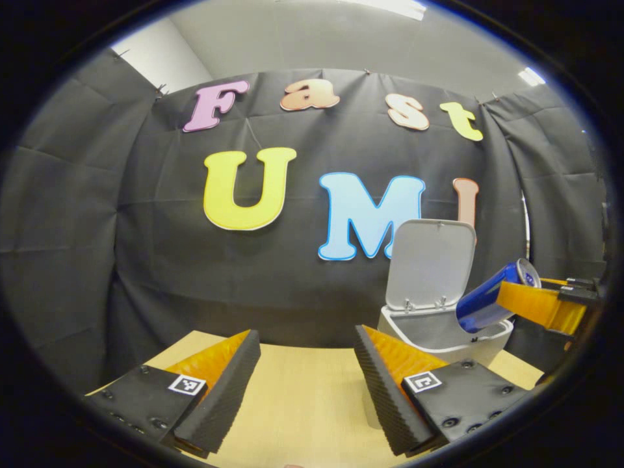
Query: Give me the depth of the point at (307, 239). (in meters) Format: JSON
Result: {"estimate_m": 0.71}
Query: Give me the depth of the point at (416, 336). (in meters) Format: JSON
Result: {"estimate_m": 0.41}
Query: Give me the depth of the point at (406, 122). (in meters) Format: JSON
Result: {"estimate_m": 0.76}
Query: Give me the depth of the point at (387, 226). (in meters) Format: JSON
Result: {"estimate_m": 0.72}
Query: Give me the depth of the point at (379, 256). (in meters) Format: JSON
Result: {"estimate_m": 0.70}
Query: Give me the depth of the point at (301, 330). (in meters) Format: JSON
Result: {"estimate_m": 0.70}
Query: Quick one: depth of the point at (411, 353), in meters? Format: JSON
Result: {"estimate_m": 0.09}
Query: how far between the point at (307, 239) and the point at (411, 353)
(in meters) Format: JSON
Result: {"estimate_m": 0.63}
